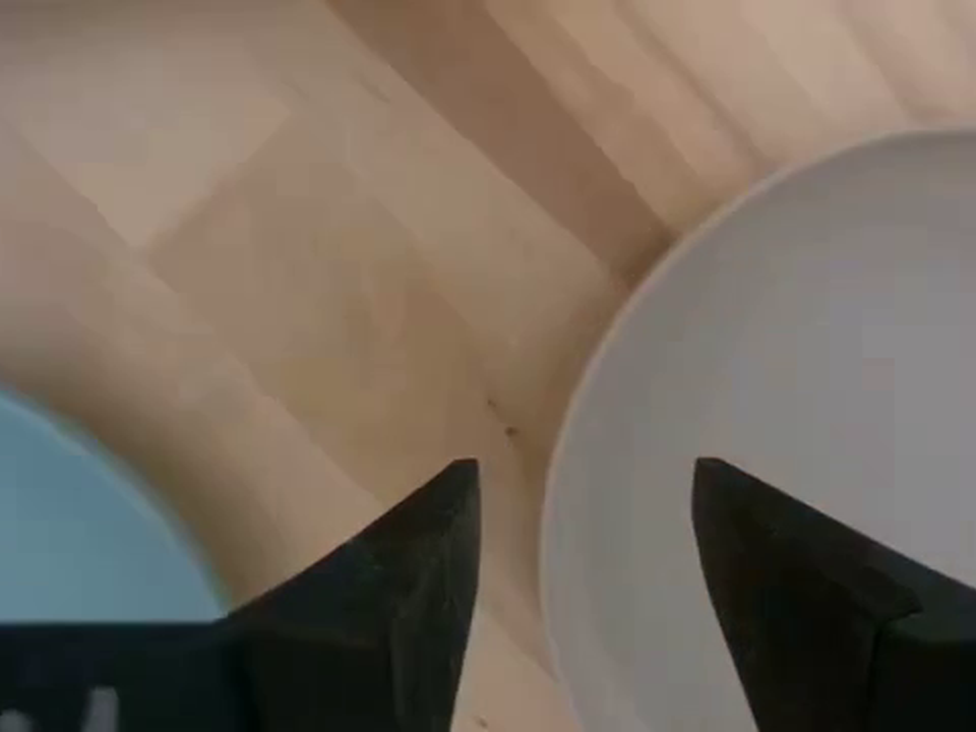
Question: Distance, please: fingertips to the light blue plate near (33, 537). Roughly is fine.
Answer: 127 mm

